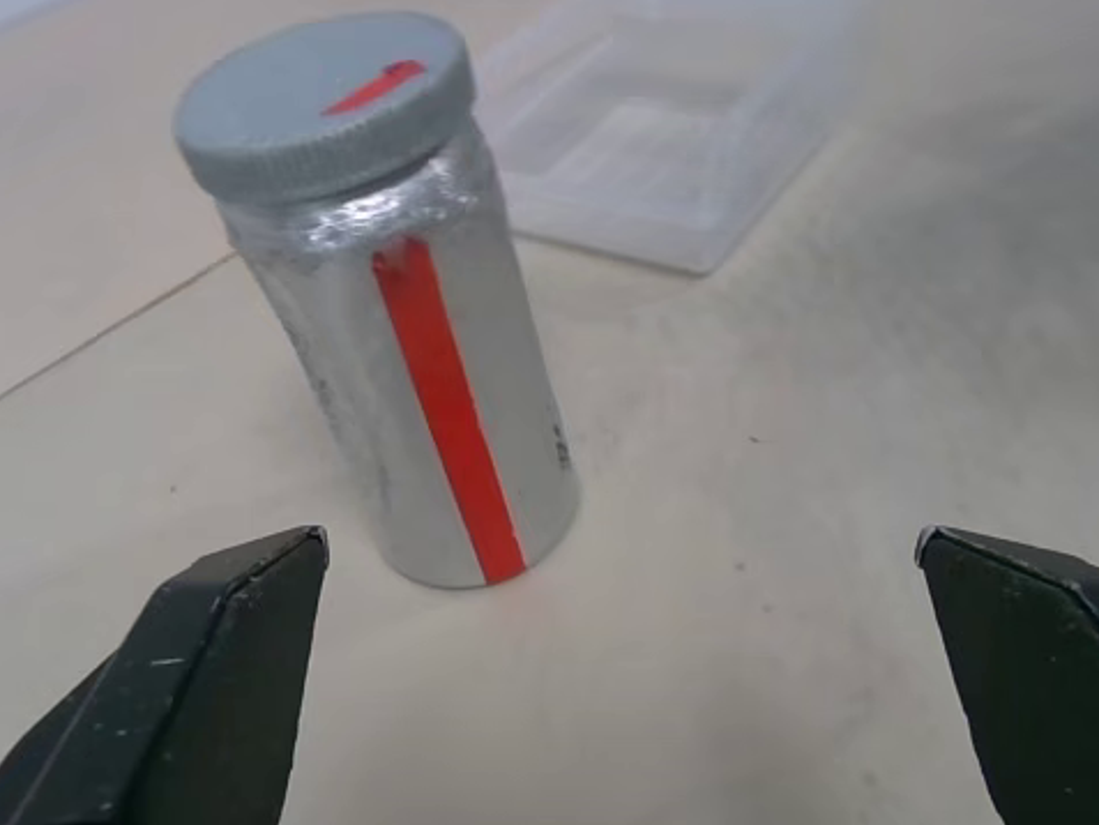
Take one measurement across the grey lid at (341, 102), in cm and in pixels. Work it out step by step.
Actual span ≈ 4.7 cm
Edge pixels: (180, 146), (471, 67)
Span in the image = √((471 − 180)² + (146 − 67)²) = 302 px
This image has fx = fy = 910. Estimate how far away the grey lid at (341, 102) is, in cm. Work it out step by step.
Distance = focal length × actual span ÷ span in the image = 910 × 4.7 ÷ 302 = 14.2 cm
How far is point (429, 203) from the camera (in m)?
0.15
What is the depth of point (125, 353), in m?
0.30
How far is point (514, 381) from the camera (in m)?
0.18
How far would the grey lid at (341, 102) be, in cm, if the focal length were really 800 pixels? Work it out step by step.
Distance = focal length × actual span ÷ span in the image = 800 × 4.7 ÷ 302 = 12.5 cm
